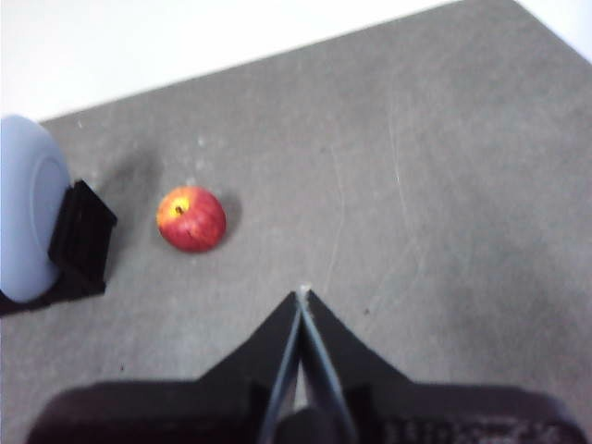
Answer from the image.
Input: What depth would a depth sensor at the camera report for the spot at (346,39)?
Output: 28.4 inches
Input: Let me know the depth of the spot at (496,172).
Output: 18.7 inches
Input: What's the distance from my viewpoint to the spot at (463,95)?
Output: 22.3 inches
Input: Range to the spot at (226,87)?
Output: 27.7 inches
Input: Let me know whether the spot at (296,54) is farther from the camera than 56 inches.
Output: no
